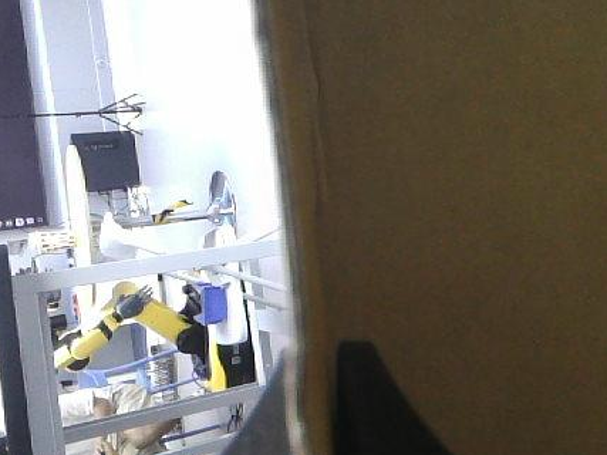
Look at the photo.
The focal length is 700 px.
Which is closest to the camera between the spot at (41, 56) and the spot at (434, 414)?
The spot at (434, 414)
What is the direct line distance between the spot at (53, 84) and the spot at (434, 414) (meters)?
About 5.45 m
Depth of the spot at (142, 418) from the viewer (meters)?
About 2.19 m
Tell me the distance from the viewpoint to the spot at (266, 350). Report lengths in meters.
About 3.05 m
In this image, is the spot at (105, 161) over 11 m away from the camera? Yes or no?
No
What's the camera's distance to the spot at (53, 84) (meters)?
About 5.19 m
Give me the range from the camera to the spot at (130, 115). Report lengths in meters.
About 5.24 m
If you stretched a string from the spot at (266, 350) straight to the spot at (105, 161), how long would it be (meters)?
About 2.67 m
